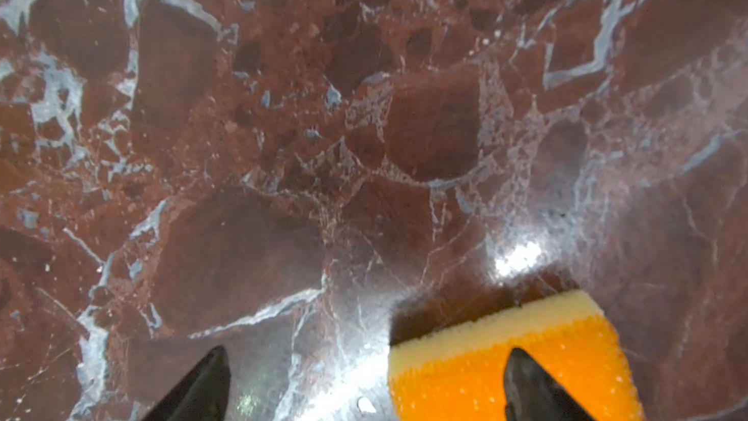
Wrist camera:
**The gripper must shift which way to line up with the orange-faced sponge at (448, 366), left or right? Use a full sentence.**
The side of the gripper that the orange-faced sponge at (448, 366) is on is the right.

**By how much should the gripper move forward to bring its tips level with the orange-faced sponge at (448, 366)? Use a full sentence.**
To be level with the orange-faced sponge at (448, 366), the gripper must still advance 0.9 centimetres.

